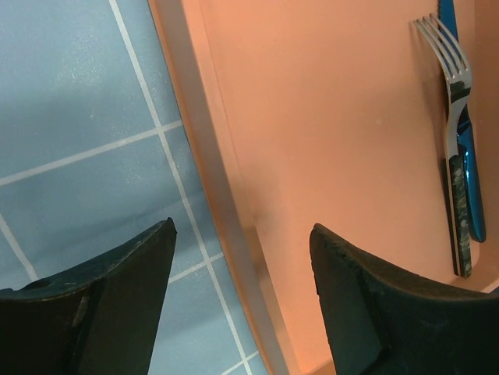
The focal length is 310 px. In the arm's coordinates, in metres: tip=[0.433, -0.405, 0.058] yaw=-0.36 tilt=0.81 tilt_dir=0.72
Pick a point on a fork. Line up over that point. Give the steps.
Fork: at (452, 117)
Where the gripper would land: (235, 225)
Gap right in the image ≈ 0.161 m
Gap up in the image ≈ 0.056 m
Image right, in the arm's axes = (cos(yaw), sin(yaw)) = (cos(-0.36), sin(-0.36)) = (0.936, -0.352)
Image up, in the arm's axes = (-sin(yaw), cos(yaw)) = (0.352, 0.936)
Move = gap right × image right + gap up × image up = 0.161 × (0.936, -0.352) + 0.056 × (0.352, 0.936) = (0.170, -0.004) m
Goal = tip + move = (0.433, -0.405) + (0.170, -0.004) = (0.603, -0.409) m
Length of the move = √(0.170² + (-0.004)²) = 0.170 m
Lined up before the move (within 0.02 m)? 0.170 ≥ 0.02, so no
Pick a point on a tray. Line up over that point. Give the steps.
Tray: at (327, 117)
Where the gripper would land: (235, 225)
Gap right in the image ≈ 0.067 m
Gap up in the image ≈ 0.055 m
Image right, in the arm's axes = (cos(yaw), sin(yaw)) = (cos(-0.36), sin(-0.36)) = (0.936, -0.352)
Image up, in the arm's axes = (-sin(yaw), cos(yaw)) = (0.352, 0.936)
Move = gap right × image right + gap up × image up = 0.067 × (0.936, -0.352) + 0.055 × (0.352, 0.936) = (0.082, 0.028) m
Goal = tip + move = (0.433, -0.405) + (0.082, 0.028) = (0.515, -0.377) m
Length of the move = √(0.082² + 0.028²) = 0.087 m
Lined up before the move (within 0.02 m)? 0.087 ≥ 0.02, so no
